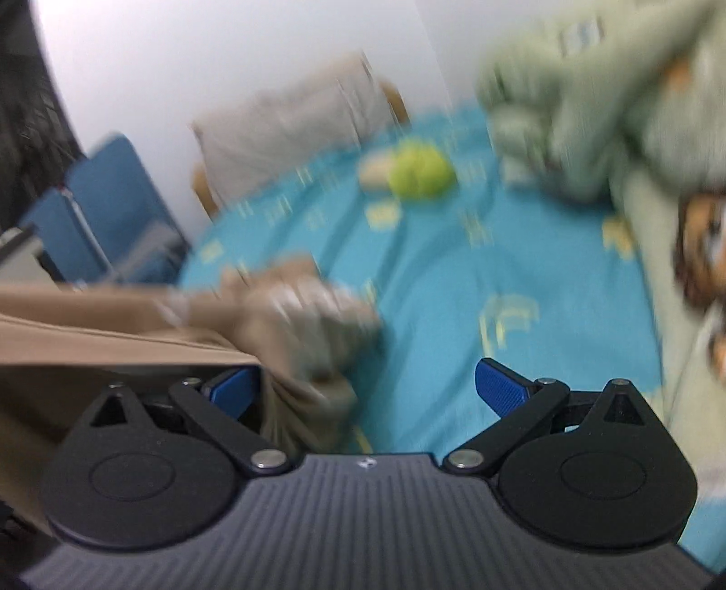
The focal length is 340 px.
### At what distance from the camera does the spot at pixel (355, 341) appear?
11.6 inches

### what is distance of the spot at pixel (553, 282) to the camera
12.0 inches

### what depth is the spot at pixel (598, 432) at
2.2 inches

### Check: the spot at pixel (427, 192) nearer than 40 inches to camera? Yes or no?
yes

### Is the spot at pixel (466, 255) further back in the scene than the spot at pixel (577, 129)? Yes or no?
yes

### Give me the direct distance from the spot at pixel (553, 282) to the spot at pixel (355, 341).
8.0 inches

